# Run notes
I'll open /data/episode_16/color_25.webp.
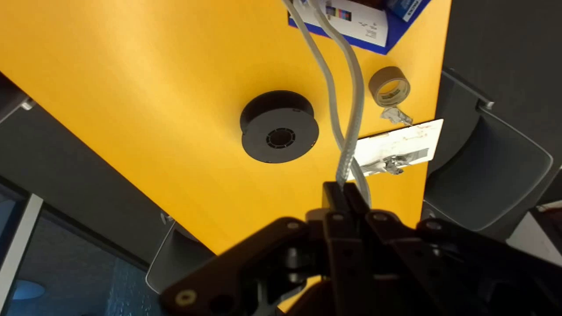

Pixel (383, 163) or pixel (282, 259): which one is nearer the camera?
Pixel (282, 259).
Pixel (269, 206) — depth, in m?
1.20 m.
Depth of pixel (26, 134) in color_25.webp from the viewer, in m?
1.95 m.
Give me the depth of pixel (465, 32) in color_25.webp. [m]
1.85 m.
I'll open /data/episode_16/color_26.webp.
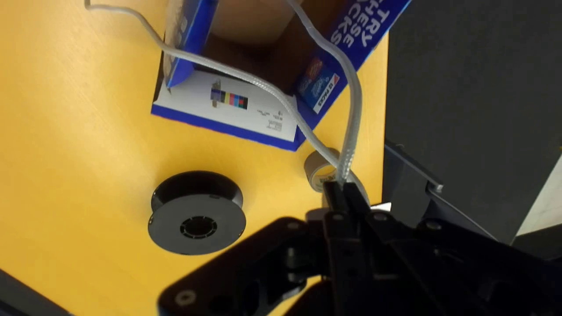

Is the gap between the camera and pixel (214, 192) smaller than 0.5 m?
No.
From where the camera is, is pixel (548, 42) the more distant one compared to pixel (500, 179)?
No.
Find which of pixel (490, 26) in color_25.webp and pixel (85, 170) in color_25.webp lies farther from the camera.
Pixel (85, 170) in color_25.webp.
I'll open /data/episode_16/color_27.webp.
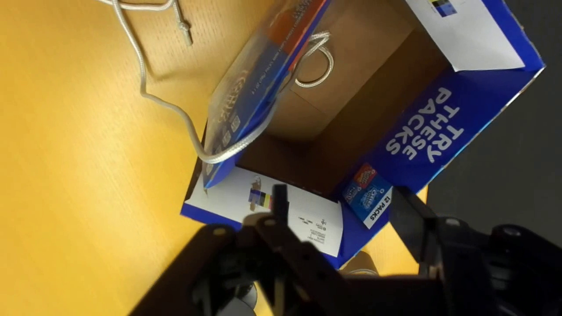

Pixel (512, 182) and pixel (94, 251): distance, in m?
2.03 m.
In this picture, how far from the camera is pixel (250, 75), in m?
0.25 m.
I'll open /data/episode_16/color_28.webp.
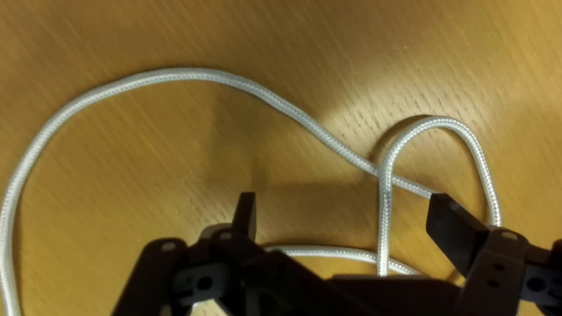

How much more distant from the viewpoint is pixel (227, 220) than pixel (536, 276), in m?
0.07 m.
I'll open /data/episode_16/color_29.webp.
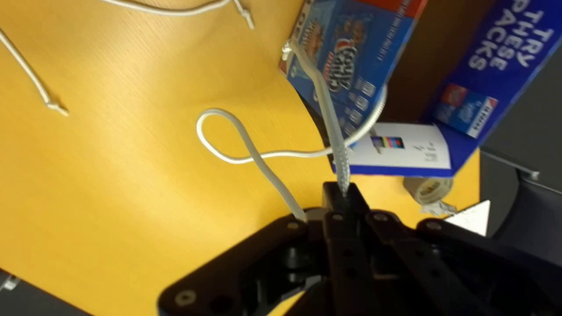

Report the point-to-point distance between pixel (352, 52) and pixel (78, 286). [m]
0.68 m.
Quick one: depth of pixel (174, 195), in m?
0.57 m.
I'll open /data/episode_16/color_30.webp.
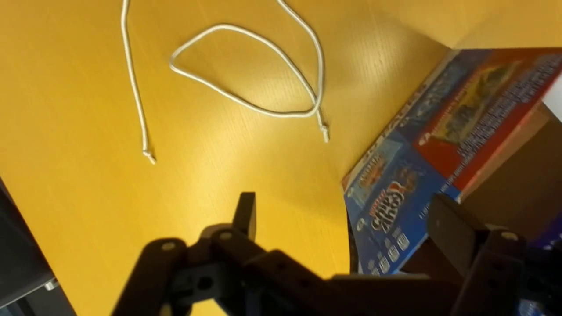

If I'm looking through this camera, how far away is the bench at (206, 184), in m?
0.53 m.
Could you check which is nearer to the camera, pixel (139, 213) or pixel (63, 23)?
Pixel (63, 23).
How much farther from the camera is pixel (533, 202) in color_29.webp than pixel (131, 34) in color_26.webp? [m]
0.49 m.
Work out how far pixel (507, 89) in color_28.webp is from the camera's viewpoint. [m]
0.17 m.
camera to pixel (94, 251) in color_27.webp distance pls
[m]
0.56 m.
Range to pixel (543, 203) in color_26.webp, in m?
2.89 m.
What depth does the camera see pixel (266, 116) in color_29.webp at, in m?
0.53 m.
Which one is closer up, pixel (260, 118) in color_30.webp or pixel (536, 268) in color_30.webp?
Pixel (536, 268) in color_30.webp.
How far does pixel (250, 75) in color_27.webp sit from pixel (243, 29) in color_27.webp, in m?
0.19 m.
